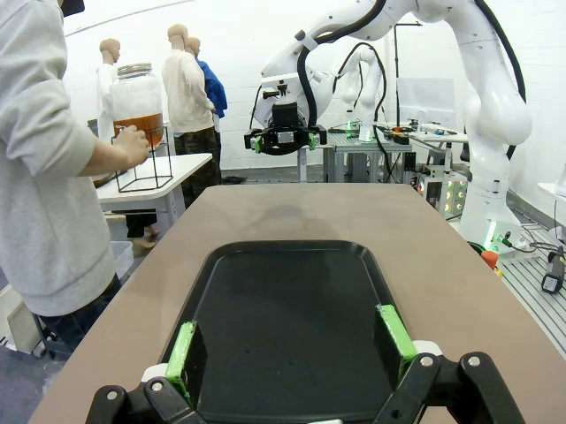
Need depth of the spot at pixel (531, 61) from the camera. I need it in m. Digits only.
2.12
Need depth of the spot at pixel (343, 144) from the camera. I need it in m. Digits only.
2.35
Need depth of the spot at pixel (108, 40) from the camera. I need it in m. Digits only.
1.68
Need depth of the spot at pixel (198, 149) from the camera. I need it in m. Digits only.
2.22
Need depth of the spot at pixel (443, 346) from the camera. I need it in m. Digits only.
0.33
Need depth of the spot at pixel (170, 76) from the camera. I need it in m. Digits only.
1.97
